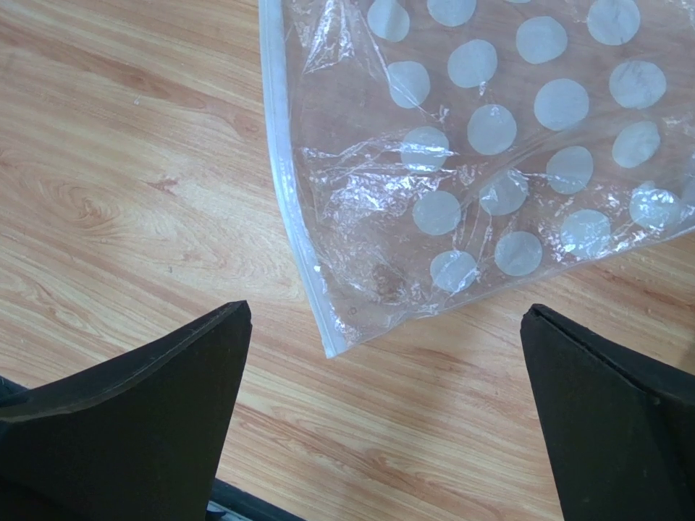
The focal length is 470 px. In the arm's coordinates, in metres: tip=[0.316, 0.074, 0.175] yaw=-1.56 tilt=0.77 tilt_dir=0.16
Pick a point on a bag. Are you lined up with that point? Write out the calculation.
Bag: pixel (504, 134)
Spot straight below the gripper: (420, 256)
Error right in the image ≈ 0.052 m
Error up in the image ≈ 0.076 m
Image right, in the arm's axes = (cos(yaw), sin(yaw)) = (cos(-1.56), sin(-1.56)) = (0.011, -1.000)
Image up, in the arm's axes = (-sin(yaw), cos(yaw)) = (1.000, 0.011)
Move = error right × image right + error up × image up = 0.052 × (0.011, -1.000) + 0.076 × (1.000, 0.011) = (0.077, -0.051) m
Target = tip + move = (0.316, 0.074) + (0.077, -0.051) = (0.393, 0.023) m
Length of the move = √(0.077² + (-0.051)²) = 0.092 m
Lined up (within 0.02 m)? 0.092 ≥ 0.02, so no
